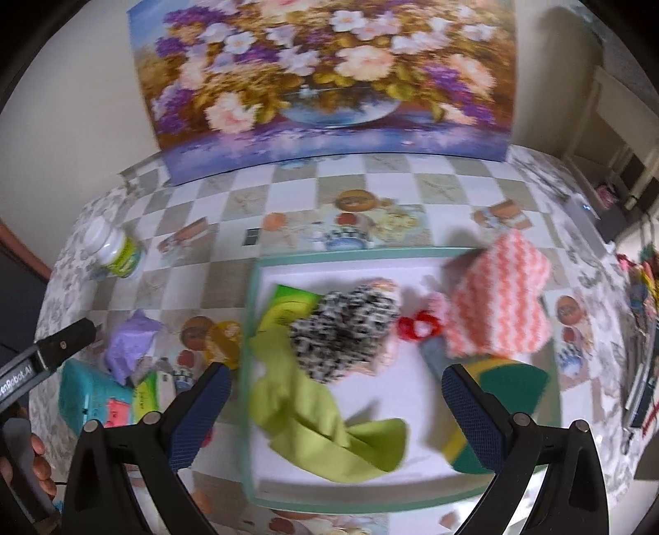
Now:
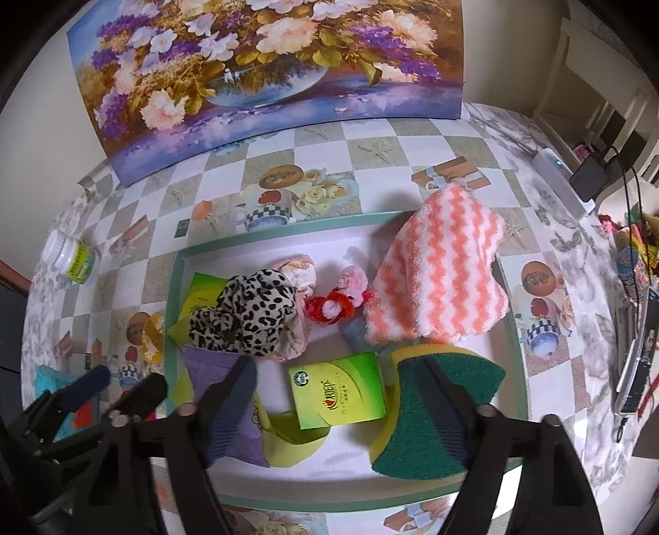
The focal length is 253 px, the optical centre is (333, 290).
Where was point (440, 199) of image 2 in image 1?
[506, 241]
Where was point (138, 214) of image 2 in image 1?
[194, 215]
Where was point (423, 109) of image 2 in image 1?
[475, 150]
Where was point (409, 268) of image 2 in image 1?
[482, 297]
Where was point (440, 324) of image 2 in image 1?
[506, 343]
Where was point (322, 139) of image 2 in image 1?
[390, 169]
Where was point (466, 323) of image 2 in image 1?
[524, 344]
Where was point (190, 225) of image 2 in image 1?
[262, 235]
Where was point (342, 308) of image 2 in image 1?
[433, 328]
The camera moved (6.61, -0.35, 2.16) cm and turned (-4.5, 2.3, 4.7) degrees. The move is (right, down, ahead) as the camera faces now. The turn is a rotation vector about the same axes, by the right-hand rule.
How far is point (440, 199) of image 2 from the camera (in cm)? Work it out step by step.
Same point in image 1: (506, 241)
Lens distortion: too large to triangulate
Depth by eye ≈ 17.2 cm
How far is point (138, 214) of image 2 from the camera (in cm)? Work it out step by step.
Same point in image 1: (194, 215)
Lens distortion: too large to triangulate
Depth by eye ≈ 28.6 cm
